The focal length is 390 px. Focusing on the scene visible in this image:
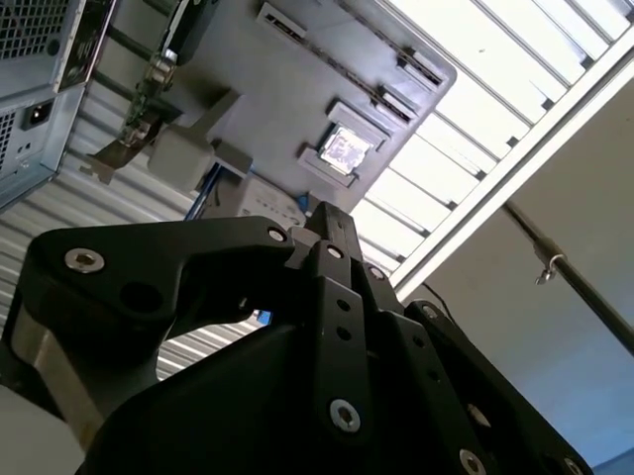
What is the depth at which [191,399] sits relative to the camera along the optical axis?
61mm

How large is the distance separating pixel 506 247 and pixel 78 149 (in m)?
1.335

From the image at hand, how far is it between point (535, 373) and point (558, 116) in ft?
5.617

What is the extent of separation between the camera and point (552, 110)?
1.119ft

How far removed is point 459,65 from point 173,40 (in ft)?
0.732

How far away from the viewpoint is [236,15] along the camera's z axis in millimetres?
297

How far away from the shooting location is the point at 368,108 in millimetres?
331

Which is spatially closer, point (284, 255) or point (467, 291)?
point (284, 255)

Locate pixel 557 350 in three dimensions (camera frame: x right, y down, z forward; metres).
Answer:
(1.010, 0.479, 1.625)

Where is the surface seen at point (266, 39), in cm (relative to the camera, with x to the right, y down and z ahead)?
(-3.9, -15.5, 30.6)

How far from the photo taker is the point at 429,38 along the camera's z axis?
31.1cm

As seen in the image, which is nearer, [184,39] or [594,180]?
[184,39]

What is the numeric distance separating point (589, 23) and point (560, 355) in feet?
5.596

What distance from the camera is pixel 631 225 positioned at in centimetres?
129.3

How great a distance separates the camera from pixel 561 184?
122.1cm

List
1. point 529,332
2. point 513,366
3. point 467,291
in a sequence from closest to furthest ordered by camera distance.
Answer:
point 467,291 → point 529,332 → point 513,366

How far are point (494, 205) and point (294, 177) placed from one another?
0.201 meters

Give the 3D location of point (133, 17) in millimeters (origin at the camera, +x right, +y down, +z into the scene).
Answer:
(-144, -173, 306)

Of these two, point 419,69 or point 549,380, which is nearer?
point 419,69

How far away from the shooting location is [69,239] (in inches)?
2.88

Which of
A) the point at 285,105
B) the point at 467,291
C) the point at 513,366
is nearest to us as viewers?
the point at 285,105

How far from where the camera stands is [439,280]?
1.440 meters

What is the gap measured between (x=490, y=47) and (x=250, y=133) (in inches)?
8.33
